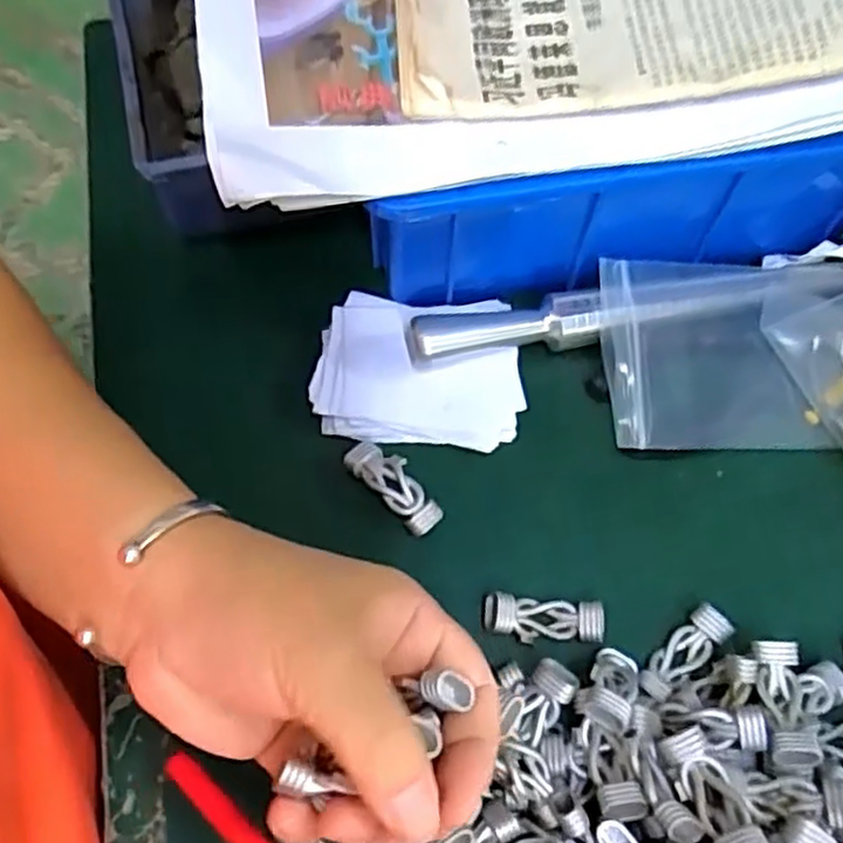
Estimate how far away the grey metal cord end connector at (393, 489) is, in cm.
31.4
